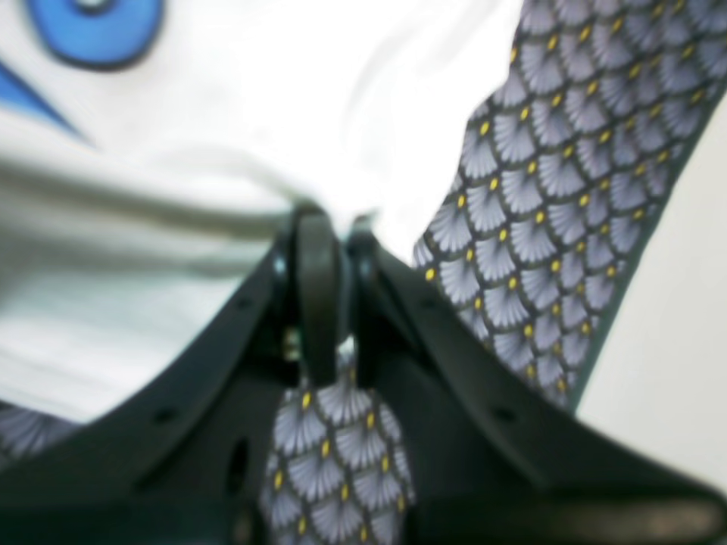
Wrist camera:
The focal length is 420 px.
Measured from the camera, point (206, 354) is 7.0 centimeters away.
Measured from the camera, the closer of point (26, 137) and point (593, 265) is point (26, 137).
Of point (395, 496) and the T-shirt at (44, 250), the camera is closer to the T-shirt at (44, 250).
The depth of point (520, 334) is 24.7 centimeters.
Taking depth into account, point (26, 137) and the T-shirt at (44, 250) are 3.3 centimeters apart.
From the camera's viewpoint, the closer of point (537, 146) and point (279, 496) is point (279, 496).
